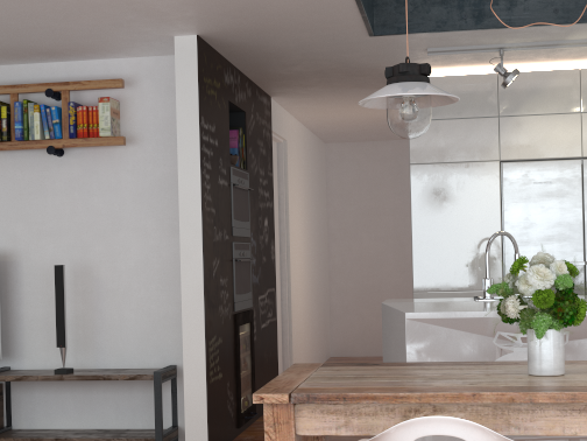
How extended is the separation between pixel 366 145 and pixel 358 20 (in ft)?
20.5

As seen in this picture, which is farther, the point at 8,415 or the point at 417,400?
the point at 8,415

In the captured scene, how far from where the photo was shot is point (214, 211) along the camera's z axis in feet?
21.0

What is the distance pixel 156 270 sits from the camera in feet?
22.0

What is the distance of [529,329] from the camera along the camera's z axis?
3.69m

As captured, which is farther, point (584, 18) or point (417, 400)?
point (584, 18)

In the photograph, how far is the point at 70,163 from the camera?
6.80 meters

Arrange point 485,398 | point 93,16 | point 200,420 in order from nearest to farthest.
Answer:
1. point 485,398
2. point 93,16
3. point 200,420

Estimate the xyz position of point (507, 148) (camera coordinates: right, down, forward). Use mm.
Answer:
(1508, -503, 7325)

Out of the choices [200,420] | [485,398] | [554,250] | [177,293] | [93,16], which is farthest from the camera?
[554,250]

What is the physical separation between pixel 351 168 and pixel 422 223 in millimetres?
4770

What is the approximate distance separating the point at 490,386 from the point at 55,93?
13.8 feet

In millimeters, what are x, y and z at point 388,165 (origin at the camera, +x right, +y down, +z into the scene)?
(1104, -640, 12058)

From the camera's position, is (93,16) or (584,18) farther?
(584,18)

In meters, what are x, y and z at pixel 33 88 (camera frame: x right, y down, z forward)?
(-1.68, -0.85, 6.70)

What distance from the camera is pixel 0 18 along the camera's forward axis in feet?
18.3

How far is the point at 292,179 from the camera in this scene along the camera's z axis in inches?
380

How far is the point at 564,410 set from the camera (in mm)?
3295

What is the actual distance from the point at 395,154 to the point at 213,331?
618 centimetres

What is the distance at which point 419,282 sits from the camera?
7.39 metres

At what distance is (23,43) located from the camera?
6.25m

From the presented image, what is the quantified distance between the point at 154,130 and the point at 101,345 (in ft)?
4.75

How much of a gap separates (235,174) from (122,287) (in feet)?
3.56
